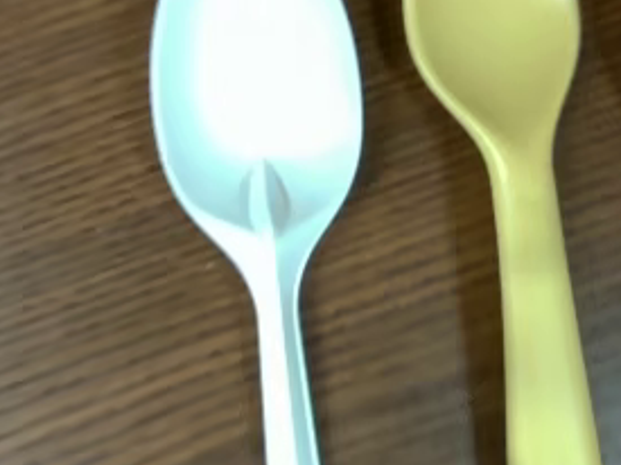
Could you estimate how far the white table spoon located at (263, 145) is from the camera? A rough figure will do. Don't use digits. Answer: thirteen centimetres
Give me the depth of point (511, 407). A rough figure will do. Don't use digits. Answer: fifteen centimetres
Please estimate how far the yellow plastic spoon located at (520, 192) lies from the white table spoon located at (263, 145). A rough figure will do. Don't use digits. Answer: five centimetres
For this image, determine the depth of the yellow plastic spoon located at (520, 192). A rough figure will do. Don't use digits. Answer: fourteen centimetres
